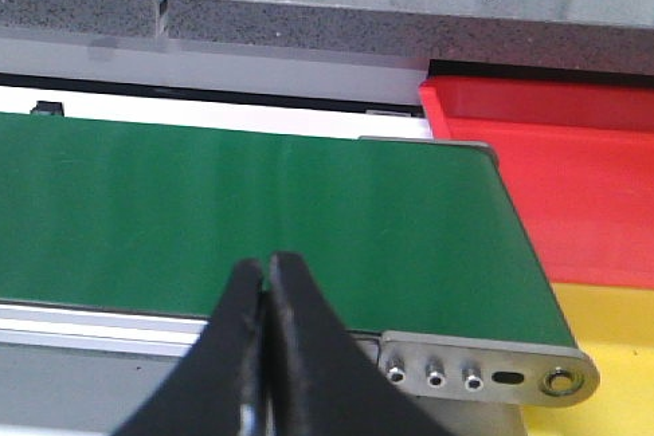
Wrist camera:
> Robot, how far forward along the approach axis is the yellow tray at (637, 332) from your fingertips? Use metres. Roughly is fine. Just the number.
0.19
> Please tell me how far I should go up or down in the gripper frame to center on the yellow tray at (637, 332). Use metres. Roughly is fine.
0.15 down
